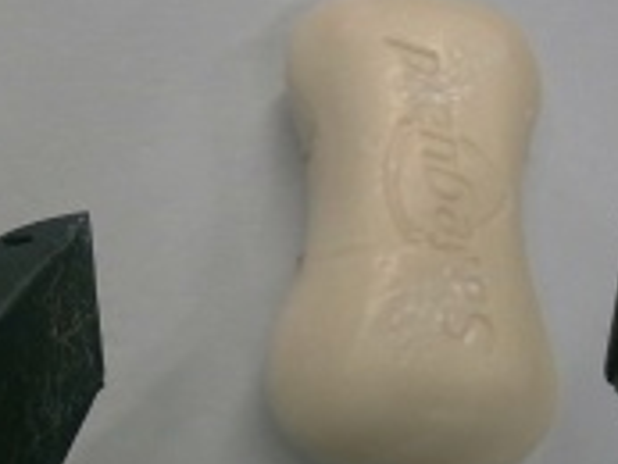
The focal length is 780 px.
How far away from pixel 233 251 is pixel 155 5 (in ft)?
0.194

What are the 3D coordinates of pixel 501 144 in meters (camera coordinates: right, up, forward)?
(0.034, 0.015, 0.140)

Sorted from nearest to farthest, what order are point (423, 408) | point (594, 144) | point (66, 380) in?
point (66, 380) → point (423, 408) → point (594, 144)

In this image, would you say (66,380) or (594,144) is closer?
(66,380)

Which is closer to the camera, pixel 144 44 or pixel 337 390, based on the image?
pixel 337 390

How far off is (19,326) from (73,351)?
0.049ft

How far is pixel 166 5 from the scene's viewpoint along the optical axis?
17.4cm

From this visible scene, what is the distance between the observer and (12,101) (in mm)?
160

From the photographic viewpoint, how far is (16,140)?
6.18 inches

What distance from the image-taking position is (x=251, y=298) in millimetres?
153

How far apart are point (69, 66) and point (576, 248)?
0.378 feet

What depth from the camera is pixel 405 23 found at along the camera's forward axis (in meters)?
0.145

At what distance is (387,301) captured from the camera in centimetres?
12.5

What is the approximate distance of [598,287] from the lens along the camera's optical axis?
16.7 centimetres

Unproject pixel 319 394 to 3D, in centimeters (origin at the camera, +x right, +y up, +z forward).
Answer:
(0.2, -2.6, 12.4)

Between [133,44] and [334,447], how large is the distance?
9.7cm

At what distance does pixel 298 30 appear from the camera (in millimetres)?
153

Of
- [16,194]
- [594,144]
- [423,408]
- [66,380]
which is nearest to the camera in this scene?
[66,380]

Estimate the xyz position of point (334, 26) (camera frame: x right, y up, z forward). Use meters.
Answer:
(0.005, 0.038, 0.147)

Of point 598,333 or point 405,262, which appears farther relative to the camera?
point 598,333

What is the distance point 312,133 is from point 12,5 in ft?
0.240

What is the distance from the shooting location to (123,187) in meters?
0.157

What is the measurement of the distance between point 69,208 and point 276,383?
5.7cm
